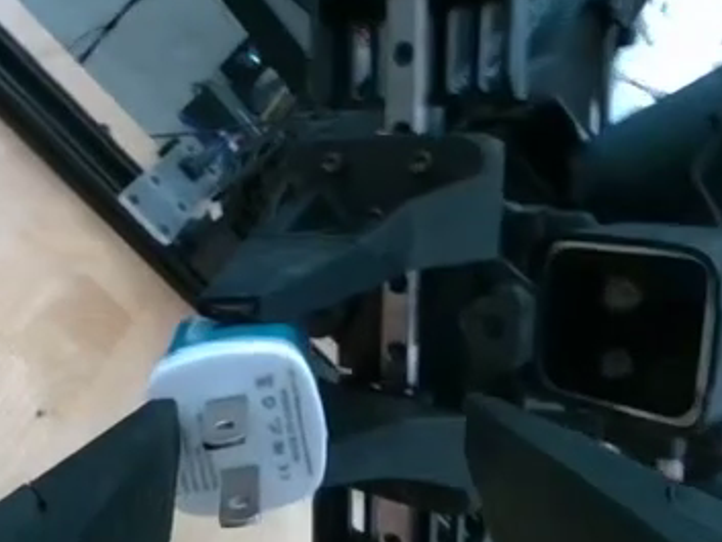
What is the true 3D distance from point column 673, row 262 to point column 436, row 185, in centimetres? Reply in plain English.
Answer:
Roughly 6.1 cm.
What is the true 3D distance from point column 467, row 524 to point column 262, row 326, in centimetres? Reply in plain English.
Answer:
Roughly 10.5 cm.
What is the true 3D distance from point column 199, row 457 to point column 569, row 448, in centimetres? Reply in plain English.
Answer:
Roughly 5.7 cm.
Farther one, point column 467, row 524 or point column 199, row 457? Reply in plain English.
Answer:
It would be point column 467, row 524.
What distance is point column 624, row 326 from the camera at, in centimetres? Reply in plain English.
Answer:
Point column 624, row 326 sits about 18.2 cm away.
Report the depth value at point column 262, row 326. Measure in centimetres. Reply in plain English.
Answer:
That's 12.0 cm.
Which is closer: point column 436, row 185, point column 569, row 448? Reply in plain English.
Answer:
Point column 569, row 448 is in front.
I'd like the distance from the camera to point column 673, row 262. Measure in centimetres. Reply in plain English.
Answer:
17.4 cm from the camera.
